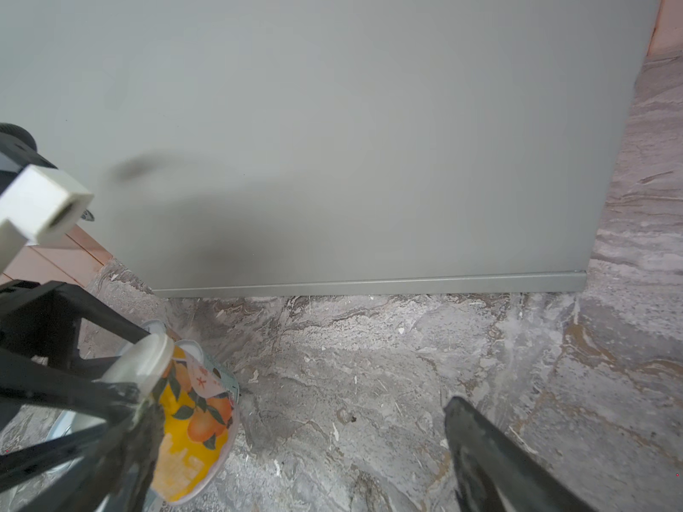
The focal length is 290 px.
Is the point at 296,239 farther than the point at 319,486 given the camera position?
Yes

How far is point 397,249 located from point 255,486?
21.5cm

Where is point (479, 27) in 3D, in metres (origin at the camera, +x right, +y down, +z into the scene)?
(0.060, -0.096, 0.137)

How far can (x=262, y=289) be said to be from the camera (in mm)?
349

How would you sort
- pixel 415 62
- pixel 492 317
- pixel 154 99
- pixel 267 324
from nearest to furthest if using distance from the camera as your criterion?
pixel 415 62
pixel 154 99
pixel 492 317
pixel 267 324

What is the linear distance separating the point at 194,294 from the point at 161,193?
194mm

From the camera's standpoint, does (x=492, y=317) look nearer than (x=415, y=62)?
No

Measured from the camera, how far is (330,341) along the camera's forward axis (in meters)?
0.289

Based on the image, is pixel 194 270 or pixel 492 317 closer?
pixel 492 317

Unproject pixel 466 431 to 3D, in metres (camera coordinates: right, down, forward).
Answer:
(0.036, 0.048, 0.091)

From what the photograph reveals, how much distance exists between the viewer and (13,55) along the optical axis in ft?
0.578

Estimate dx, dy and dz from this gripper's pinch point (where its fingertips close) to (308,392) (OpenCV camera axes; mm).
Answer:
(-17, 68, 169)

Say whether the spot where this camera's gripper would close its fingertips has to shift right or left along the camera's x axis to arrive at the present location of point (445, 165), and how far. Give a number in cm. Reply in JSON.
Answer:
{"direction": "right", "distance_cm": 7.8}

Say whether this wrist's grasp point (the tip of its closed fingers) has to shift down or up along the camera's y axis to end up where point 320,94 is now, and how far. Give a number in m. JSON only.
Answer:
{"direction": "up", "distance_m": 0.137}

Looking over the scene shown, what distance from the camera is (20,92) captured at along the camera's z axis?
0.650 feet

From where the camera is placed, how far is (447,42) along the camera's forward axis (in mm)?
142

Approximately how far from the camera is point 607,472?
0.604 feet

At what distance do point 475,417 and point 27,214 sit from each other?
196mm

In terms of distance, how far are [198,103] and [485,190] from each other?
195 millimetres

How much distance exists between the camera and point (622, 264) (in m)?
0.254

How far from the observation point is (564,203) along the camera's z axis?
19.7 centimetres

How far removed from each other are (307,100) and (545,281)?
0.220m

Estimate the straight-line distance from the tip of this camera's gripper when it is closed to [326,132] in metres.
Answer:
0.151

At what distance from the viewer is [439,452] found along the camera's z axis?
209mm

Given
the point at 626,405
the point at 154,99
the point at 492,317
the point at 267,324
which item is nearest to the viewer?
the point at 154,99

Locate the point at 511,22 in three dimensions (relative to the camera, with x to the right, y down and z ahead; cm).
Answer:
(7.2, -9.5, 13.5)

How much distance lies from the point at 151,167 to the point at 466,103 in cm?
24.0
